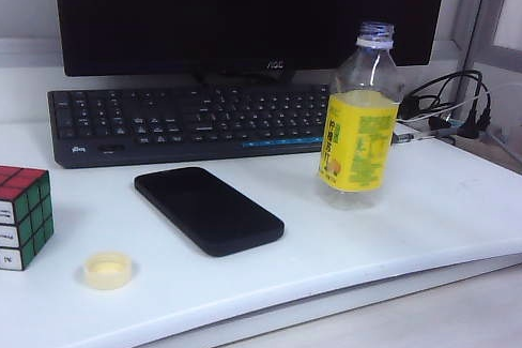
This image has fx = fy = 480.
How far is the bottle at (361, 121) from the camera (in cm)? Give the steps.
Physical size ≈ 15.4 cm
Opposite edges: (349, 192), (378, 23)
Apparent size = √((378 - 349)² + (192 - 23)²) = 171 px
Depth = focal length · physical size / apparent size = 480 · 15.4 / 171 = 43.2 cm
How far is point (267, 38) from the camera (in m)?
0.647
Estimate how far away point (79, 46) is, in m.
0.563
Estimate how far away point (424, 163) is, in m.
0.622
